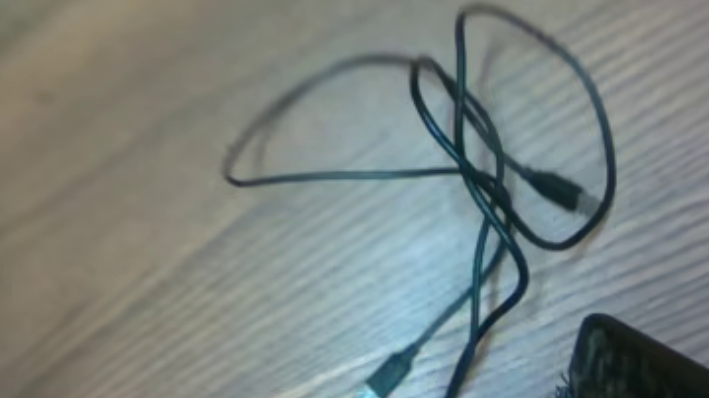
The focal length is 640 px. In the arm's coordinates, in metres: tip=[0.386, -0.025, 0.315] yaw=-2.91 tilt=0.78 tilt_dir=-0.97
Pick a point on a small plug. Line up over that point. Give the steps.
Small plug: at (390, 375)
Spot straight below the gripper: (447, 310)
Gap right in the image ≈ -0.036 m
Gap up in the image ≈ -0.039 m
Image right, in the arm's axes = (cos(yaw), sin(yaw)) = (cos(-2.91), sin(-2.91)) = (-0.973, -0.230)
Image up, in the arm's axes = (-sin(yaw), cos(yaw)) = (0.230, -0.973)
Move = gap right × image right + gap up × image up = -0.036 × (-0.973, -0.230) + (-0.039) × (0.230, -0.973) = (0.026, 0.046) m
Goal = tip + move = (0.386, -0.025) + (0.026, 0.046) = (0.412, 0.021) m
Length of the move = √(0.026² + 0.046²) = 0.053 m
Lined up to begin with (within 0.02 m)? 0.053 ≥ 0.02, so no
